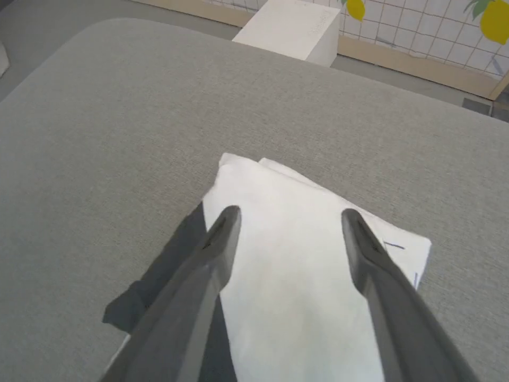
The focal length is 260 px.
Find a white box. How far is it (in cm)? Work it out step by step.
Pixel: (293, 27)
Endpoints: (252, 16), (337, 39)
Apparent span = sqrt((337 - 252)^2 + (39 - 16)^2) = 88 px
Actual span: about 25.1 cm
Distance from the camera = focal length * actual span / apparent span = 260 * 25.1 / 88 = 74.2 cm
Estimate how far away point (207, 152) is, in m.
0.27
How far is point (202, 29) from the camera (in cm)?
96.2
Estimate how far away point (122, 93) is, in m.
0.33
